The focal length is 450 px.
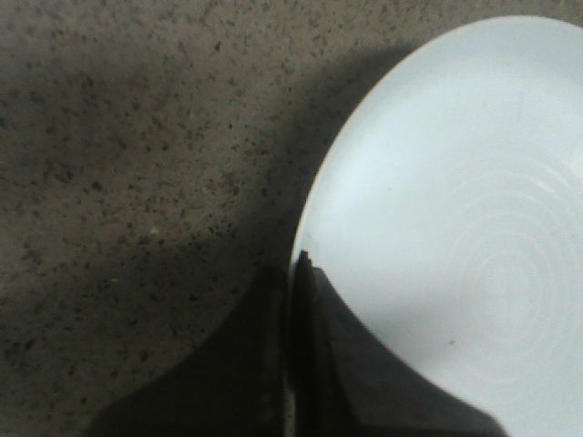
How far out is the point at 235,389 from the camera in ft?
0.21

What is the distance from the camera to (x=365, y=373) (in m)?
0.07

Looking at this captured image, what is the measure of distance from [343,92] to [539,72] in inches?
3.03

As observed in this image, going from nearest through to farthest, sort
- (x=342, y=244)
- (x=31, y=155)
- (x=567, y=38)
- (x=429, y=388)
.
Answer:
1. (x=429, y=388)
2. (x=31, y=155)
3. (x=342, y=244)
4. (x=567, y=38)

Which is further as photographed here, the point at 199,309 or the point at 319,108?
the point at 319,108

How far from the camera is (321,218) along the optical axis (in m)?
0.15

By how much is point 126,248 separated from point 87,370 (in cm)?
3.5

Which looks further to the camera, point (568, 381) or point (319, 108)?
point (568, 381)

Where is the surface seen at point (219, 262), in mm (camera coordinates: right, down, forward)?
(-23, 21, 143)

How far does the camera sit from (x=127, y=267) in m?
0.13

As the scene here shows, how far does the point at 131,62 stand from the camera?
142mm

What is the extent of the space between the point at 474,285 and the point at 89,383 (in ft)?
0.44

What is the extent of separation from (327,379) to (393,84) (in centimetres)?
11.3

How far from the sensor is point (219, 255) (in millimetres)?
143

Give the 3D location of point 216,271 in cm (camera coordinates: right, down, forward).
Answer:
(-2.4, 2.3, 14.2)

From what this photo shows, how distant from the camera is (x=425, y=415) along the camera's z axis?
0.198 ft

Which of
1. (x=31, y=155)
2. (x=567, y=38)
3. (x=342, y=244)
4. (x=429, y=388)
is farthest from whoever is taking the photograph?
(x=567, y=38)

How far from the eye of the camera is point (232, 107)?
0.15 meters

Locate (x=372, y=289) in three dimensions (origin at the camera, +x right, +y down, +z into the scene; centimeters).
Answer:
(2.8, 3.2, 15.6)

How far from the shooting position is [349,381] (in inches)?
2.71

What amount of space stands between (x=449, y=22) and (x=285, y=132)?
3.91 inches

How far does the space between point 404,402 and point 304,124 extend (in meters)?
0.11

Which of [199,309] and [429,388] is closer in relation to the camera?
[429,388]
